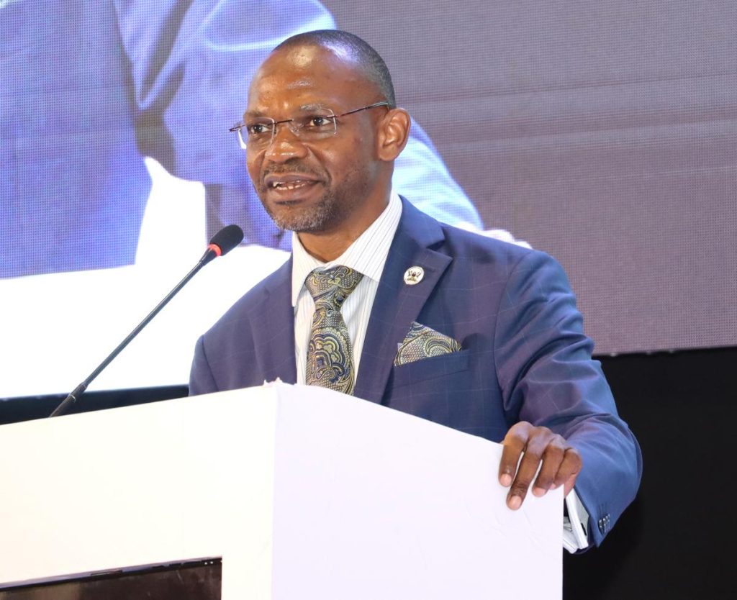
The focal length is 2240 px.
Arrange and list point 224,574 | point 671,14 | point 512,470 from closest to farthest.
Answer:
point 224,574 < point 512,470 < point 671,14

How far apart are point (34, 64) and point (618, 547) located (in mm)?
2389

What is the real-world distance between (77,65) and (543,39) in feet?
5.19

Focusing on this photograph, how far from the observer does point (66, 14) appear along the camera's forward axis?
704 centimetres

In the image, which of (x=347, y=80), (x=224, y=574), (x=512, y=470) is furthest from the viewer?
(x=347, y=80)

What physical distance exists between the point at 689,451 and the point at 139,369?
61.4 inches

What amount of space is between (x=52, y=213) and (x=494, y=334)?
2540mm

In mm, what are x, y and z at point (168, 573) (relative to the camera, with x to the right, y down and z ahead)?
(-219, 300, 2447)

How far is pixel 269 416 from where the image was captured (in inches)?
90.2

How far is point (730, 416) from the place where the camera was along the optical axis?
6.12 metres

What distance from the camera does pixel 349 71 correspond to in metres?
5.19

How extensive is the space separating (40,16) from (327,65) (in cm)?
221

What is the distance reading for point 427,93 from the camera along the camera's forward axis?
6375mm

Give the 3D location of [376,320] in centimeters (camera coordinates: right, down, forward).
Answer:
(2, 4, 472)

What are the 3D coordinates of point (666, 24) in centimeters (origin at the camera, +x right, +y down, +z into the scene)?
(82, -75, 611)

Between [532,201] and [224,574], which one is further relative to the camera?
[532,201]

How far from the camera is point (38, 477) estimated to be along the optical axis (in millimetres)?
2703

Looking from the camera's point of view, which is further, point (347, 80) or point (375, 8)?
point (375, 8)

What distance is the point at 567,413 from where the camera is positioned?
4.09 m

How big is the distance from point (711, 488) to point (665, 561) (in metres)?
0.25

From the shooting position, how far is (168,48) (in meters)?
6.76

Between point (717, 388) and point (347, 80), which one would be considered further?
point (717, 388)

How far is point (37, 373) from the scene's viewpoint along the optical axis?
656cm
